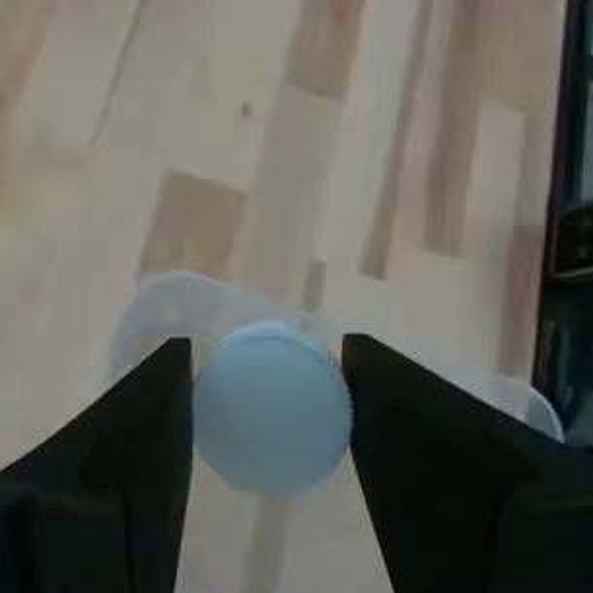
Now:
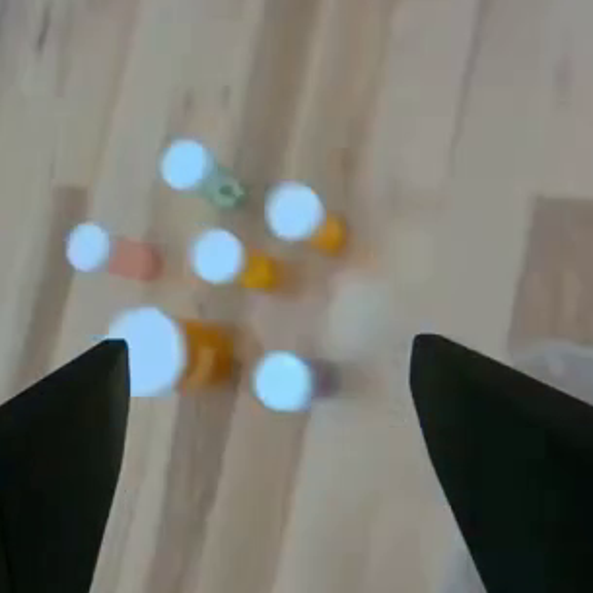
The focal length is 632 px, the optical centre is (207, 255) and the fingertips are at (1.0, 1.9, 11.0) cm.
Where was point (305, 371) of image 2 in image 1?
out of view
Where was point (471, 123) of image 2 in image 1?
[123, 95]
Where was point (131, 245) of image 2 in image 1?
out of view
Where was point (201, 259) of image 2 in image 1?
out of view
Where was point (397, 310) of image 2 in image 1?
[31, 255]
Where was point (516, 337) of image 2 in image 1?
[143, 274]
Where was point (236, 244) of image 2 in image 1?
out of view
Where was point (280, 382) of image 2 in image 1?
out of view
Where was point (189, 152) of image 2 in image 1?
out of view
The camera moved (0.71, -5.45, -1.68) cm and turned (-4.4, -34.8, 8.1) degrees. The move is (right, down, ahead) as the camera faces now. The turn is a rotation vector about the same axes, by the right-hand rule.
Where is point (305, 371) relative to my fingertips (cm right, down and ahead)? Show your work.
Match in image 1: out of view, so can't triangulate
Estimated depth ≈ 28.5 cm
Right of the camera = (x − centre x) × depth ÷ focal length = (305 − 207) × 28.5 ÷ 632 = 4.4 cm
Down from the camera = (y − centre y) × depth ÷ focal length = (371 − 255) × 28.5 ÷ 632 = 5.2 cm
From the fingertips = (right, down, depth) − fingertips = (4.4, 5.2, 28.5) − (1.0, 1.9, 11.0) = (3.4, 3.3, 17.5) cm
Between the fingers? no
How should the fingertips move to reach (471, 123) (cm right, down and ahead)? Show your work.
Match in image 1: (123, 95)
Lens distortion: small
Corrected for the turn = (123, 95) rotated by (4.4, 34.8, -8.1) degrees = (503, 7)
Parallax in y = 7 − 123 = -116 px
Pixels from centre = 7 − 255 = -248 px
Depth = (focal length × move down − pixels from centre × move ahead) ÷ parallax = (632 × (-5.45) − (-248) × (-1.68)) ÷ (-116) = (-3444.4 − 416.64) ÷ (-116) = -3861.04 ÷ (-116) = 33.3 cm
Right of the camera = (x − centre x) × depth ÷ focal length = (471 − 207) × 33.3 ÷ 632 = 13.9 cm
Down from the camera = (y − centre y) × depth ÷ focal length = (123 − 255) × 33.3 ÷ 632 = -7.0 cm
From the fingertips = (right, down, depth) − fingertips = (13.9, -7.0, 33.3) − (1.0, 1.9, 11.0) = (12.9, -8.9, 22.3) cm
Between the fingers? no
